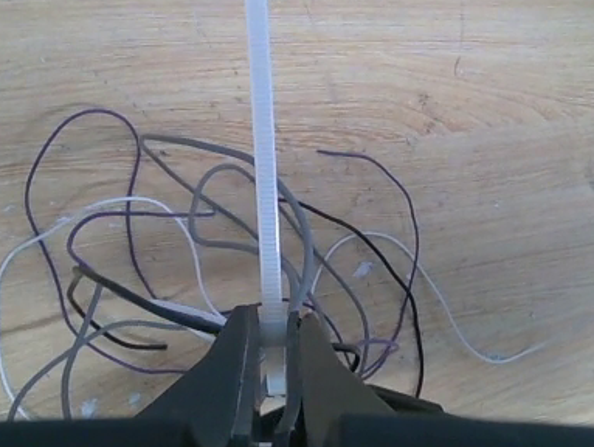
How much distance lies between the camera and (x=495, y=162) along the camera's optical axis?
448 millimetres

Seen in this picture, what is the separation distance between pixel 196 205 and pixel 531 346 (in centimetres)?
25.8

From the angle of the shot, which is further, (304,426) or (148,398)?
(148,398)

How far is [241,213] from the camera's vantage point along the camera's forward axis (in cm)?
36.0

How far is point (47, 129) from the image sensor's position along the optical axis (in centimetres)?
32.2

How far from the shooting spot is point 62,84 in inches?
13.01

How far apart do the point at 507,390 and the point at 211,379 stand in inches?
14.55

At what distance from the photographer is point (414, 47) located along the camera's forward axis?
17.15 inches

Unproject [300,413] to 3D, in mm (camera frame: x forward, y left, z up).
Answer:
(83, 0, -26)

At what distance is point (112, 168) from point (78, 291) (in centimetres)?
7.0

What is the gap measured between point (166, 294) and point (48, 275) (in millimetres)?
63

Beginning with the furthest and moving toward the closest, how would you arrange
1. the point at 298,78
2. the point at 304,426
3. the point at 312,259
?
the point at 298,78
the point at 312,259
the point at 304,426

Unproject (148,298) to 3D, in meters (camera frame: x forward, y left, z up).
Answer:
(0.328, 0.082, -0.041)

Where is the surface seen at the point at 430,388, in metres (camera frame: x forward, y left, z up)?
(0.392, -0.086, -0.107)

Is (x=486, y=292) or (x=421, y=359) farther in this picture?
(x=486, y=292)

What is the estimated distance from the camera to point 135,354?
1.049 ft

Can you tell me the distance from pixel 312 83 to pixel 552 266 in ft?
0.735

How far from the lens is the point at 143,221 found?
335 millimetres

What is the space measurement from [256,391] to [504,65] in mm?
433

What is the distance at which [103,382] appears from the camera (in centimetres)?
31.0

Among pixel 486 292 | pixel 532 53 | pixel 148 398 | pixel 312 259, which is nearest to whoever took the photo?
pixel 148 398

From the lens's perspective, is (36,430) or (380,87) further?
(380,87)

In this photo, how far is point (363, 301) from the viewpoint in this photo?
38.3 cm
